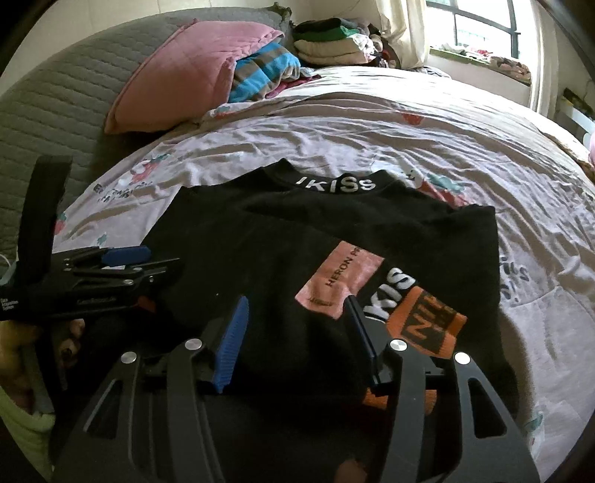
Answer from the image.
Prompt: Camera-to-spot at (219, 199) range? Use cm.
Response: 28 cm

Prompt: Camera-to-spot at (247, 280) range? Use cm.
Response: 18 cm

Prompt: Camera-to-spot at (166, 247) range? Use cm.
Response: 22 cm

